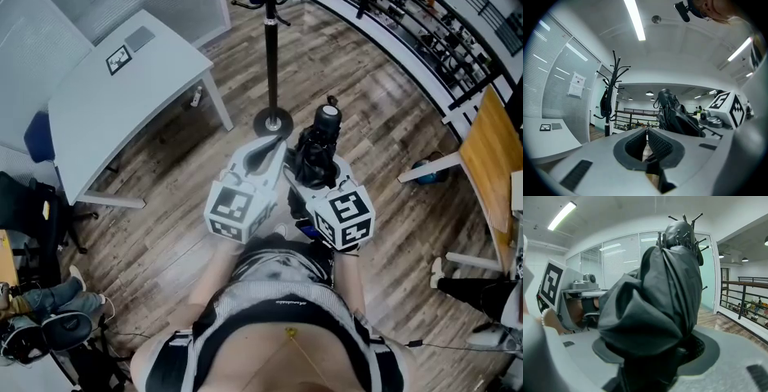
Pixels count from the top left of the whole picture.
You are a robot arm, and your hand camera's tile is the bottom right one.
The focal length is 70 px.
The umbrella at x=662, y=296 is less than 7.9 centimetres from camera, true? Yep.
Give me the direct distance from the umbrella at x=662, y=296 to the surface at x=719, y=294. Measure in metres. About 2.456 metres.
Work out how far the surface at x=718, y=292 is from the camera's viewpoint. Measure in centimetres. Around 144.0 centimetres.
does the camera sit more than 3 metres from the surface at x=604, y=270 Nope.
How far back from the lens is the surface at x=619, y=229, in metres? Estimated at 1.554 metres.
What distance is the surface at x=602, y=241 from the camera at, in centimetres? 169.1 centimetres.
